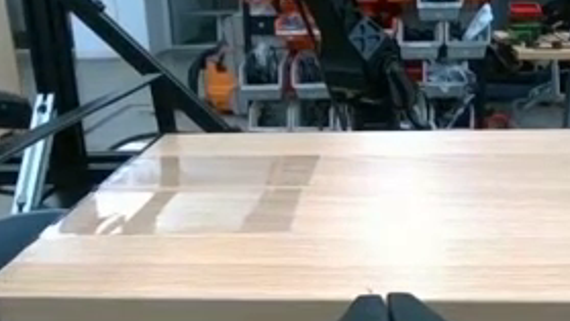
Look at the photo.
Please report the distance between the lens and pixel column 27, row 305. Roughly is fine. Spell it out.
Two hundred three millimetres.
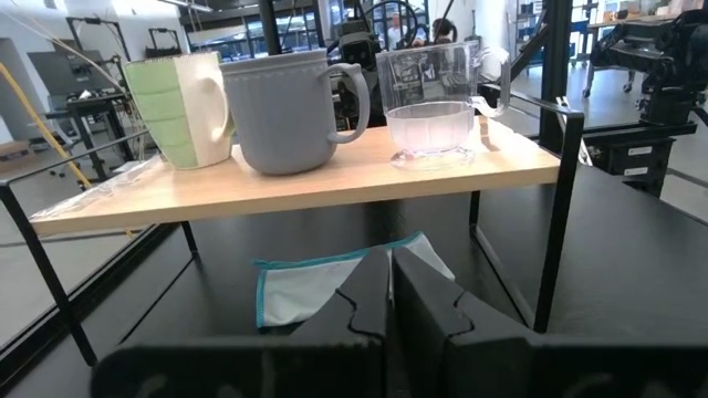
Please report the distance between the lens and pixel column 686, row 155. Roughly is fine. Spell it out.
Two thousand four hundred ninety-one millimetres.
